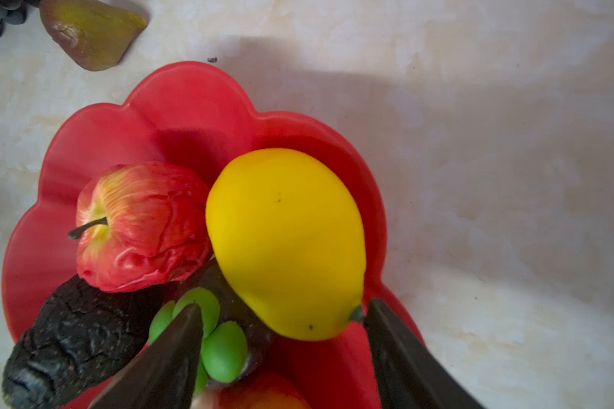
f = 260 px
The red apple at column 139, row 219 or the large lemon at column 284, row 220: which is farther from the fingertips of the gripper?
red apple
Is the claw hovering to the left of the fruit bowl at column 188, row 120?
No
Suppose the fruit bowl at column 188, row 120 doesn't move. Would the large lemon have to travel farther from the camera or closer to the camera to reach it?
farther
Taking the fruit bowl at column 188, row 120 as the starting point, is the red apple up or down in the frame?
down
